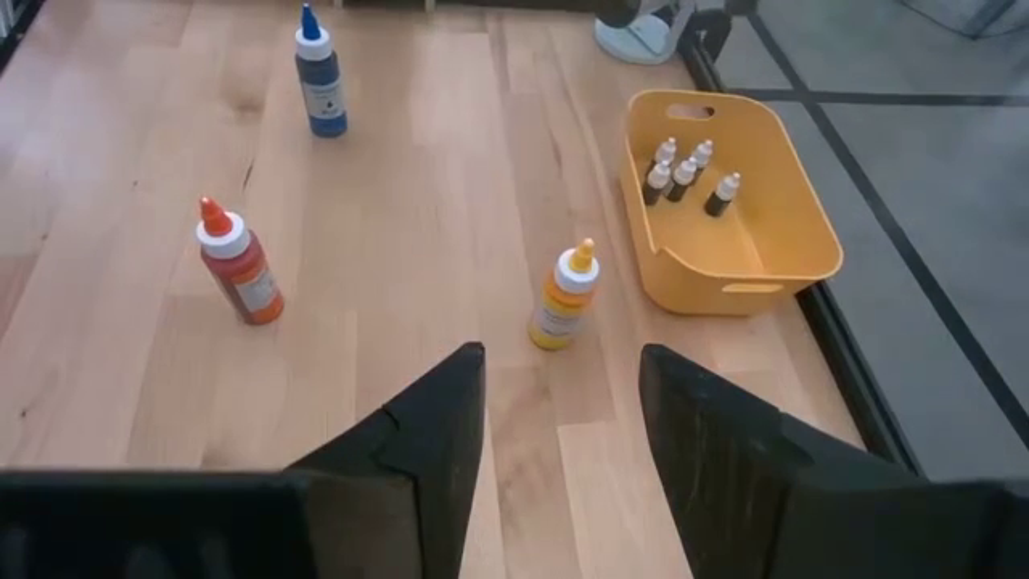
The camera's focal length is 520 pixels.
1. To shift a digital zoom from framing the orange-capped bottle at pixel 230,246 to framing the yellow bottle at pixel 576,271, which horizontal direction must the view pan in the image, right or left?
right
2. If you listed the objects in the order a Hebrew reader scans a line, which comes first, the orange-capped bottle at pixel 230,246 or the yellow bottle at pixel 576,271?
the yellow bottle
